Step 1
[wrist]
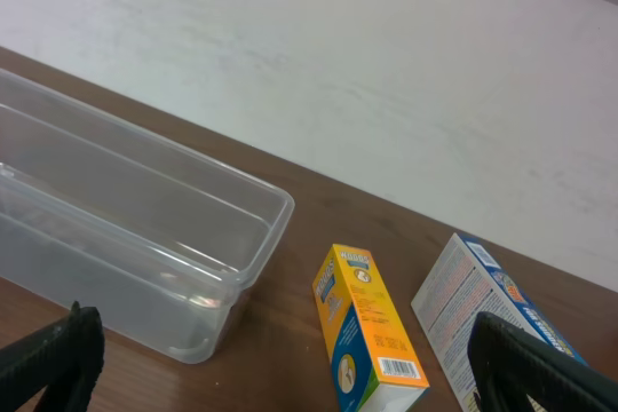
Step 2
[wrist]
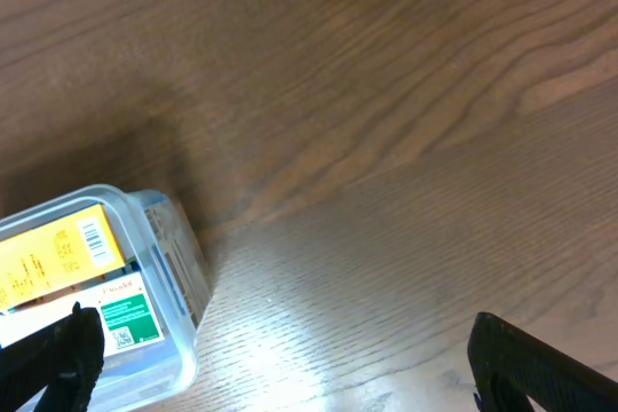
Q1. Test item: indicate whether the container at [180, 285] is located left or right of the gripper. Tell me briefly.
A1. I'd say left.

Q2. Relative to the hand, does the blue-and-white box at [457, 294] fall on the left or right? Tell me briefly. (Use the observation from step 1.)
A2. Hmm, right.

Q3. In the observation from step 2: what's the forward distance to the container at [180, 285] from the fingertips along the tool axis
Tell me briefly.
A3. About 5 inches, forward only.

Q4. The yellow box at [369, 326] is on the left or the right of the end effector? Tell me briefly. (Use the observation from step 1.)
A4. Confirmed: right.

